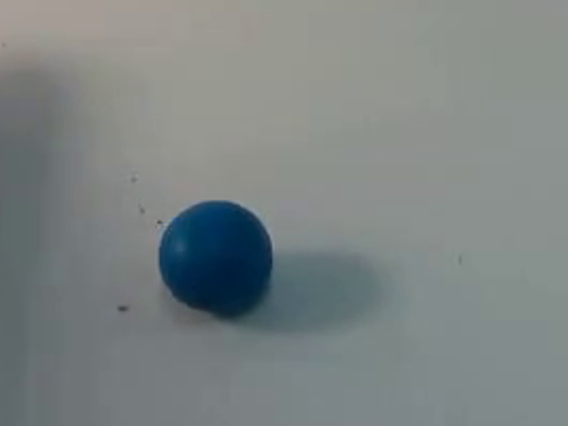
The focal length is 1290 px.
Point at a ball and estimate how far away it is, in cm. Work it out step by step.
Position in the image: (213, 256)
Opposite edges: (158, 259), (273, 259)
Size in the image = 273 - 158 = 115 px
True size ≈ 4.1 cm
Distance from the camera = focal length * true size / size in the image = 1290 * 4.1 / 115 = 46.0 cm
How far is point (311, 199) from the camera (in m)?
0.537
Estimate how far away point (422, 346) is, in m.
0.476
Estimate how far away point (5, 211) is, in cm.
54.3
